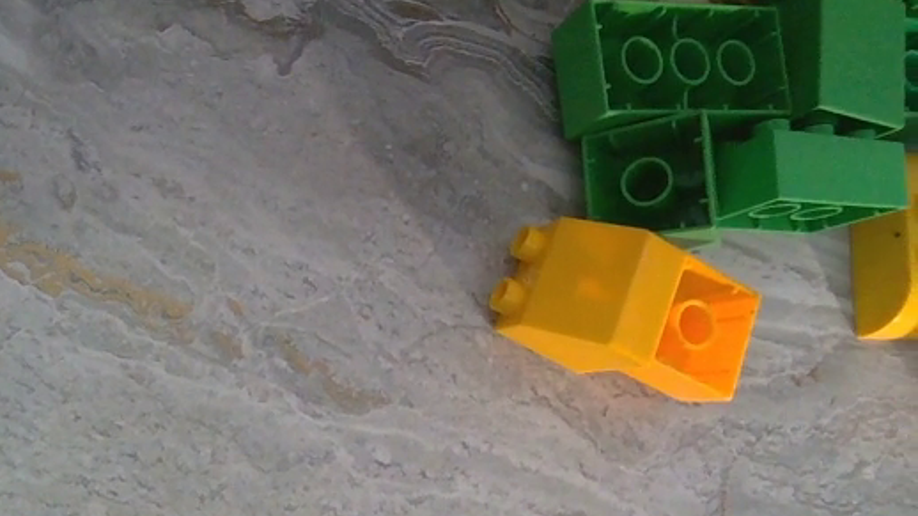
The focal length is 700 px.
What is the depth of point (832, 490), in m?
0.220
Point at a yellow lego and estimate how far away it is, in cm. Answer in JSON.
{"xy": [601, 297], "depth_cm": 16.9}
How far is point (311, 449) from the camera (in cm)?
17.4
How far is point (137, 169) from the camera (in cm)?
16.7
